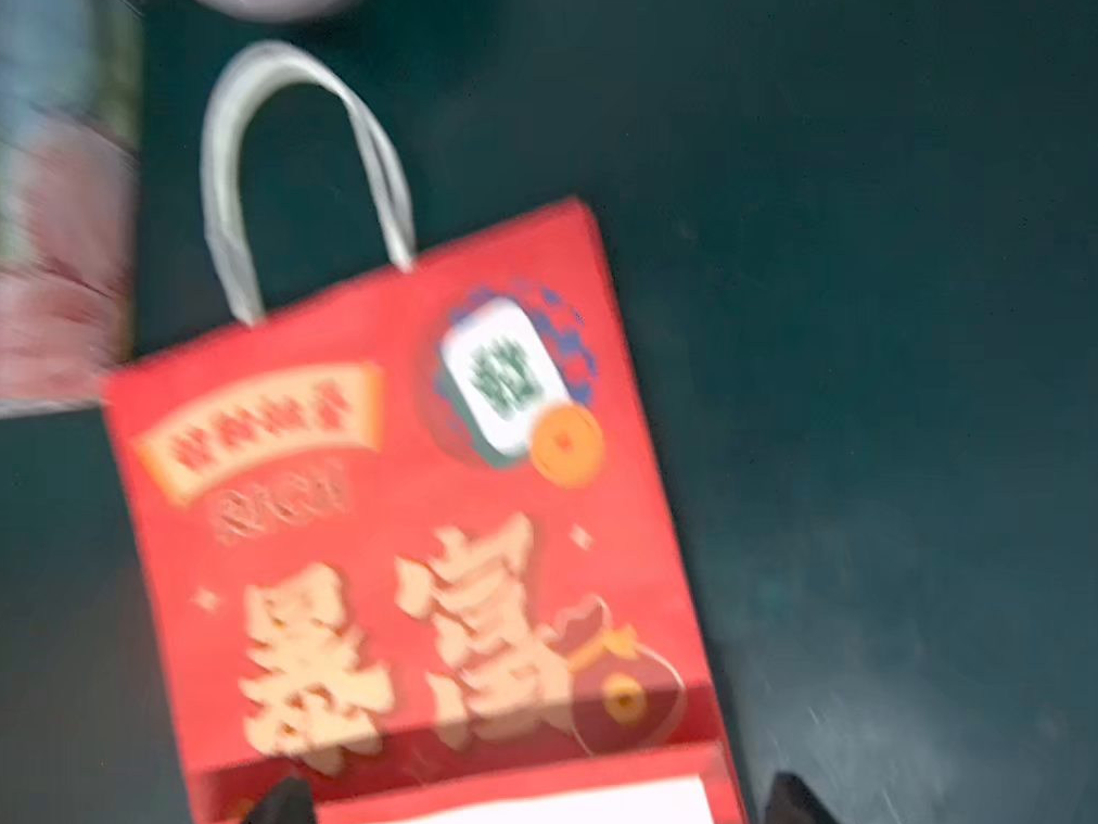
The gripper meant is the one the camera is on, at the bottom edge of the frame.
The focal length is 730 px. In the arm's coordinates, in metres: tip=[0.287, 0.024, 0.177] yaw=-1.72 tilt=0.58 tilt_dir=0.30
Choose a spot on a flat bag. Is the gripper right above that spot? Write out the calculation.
Flat bag: at (413, 502)
Spot straight below the gripper: (653, 598)
Offset right in the picture ≈ -0.086 m
Offset up in the picture ≈ 0.027 m
Picture right, in the arm's axes = (cos(yaw), sin(yaw)) = (cos(-1.72), sin(-1.72)) = (-0.149, -0.989)
Picture up, in the arm's axes = (-sin(yaw), cos(yaw)) = (0.989, -0.149)
Move = offset right × picture right + offset up × picture up = -0.086 × (-0.149, -0.989) + 0.027 × (0.989, -0.149) = (0.040, 0.081) m
Goal = tip + move = (0.287, 0.024) + (0.040, 0.081) = (0.327, 0.105) m
Length of the move = √(0.040² + 0.081²) = 0.090 m
Lined up (within 0.02 m)? 0.090 ≥ 0.02, so no
